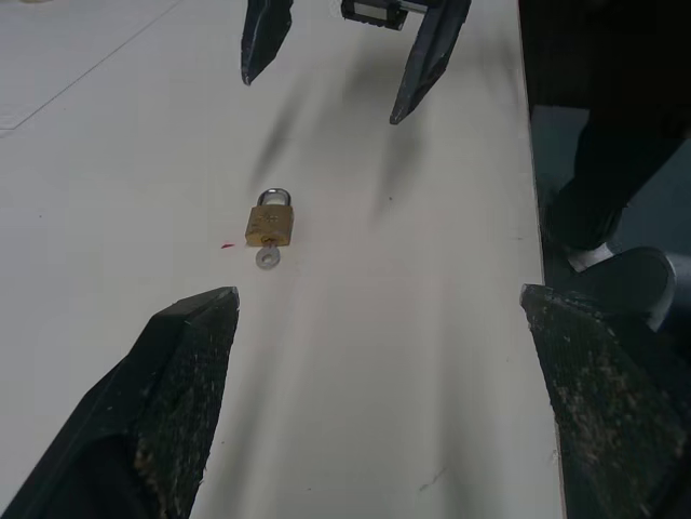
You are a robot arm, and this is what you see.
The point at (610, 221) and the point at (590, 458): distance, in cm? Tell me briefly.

Roughly 100.1cm in a straight line.

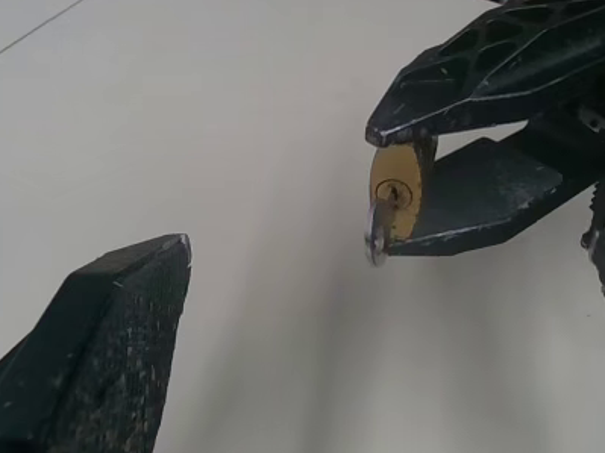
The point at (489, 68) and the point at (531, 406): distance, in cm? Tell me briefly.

Roughly 17.3cm in a straight line.

